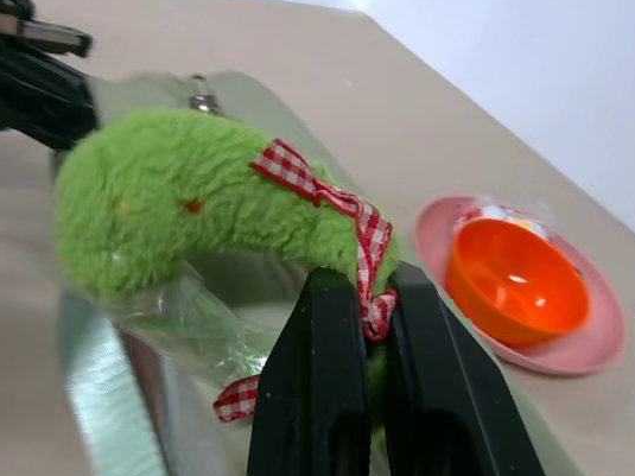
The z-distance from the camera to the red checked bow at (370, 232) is 3 inches.
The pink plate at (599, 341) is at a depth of 16 inches.
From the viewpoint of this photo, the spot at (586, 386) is 14 inches away.
